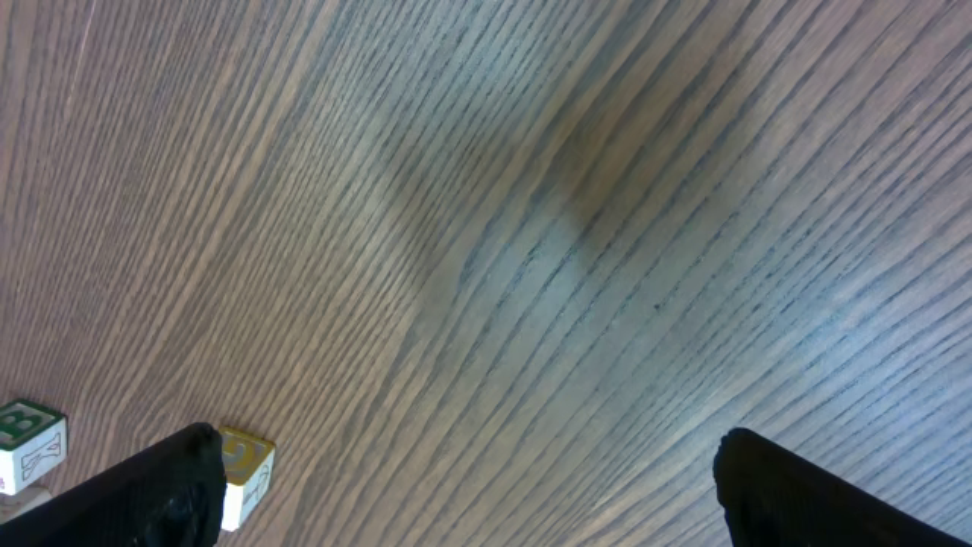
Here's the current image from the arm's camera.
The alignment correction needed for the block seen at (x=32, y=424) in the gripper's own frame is 237mm to the left and 109mm down.
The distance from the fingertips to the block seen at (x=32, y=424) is 291mm.
